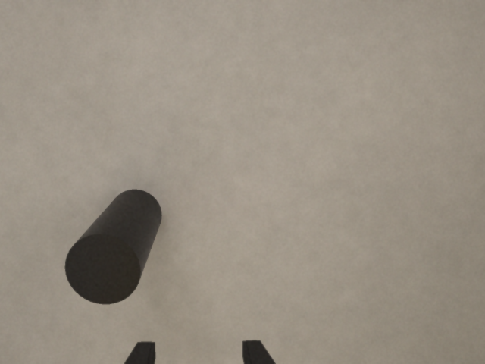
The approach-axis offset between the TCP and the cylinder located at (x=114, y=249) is 4cm.
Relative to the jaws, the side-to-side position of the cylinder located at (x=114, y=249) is 3cm left.
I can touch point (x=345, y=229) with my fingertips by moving 9cm right, 0cm up and 10cm forward.
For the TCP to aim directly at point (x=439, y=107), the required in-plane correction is 13cm right and 7cm up.
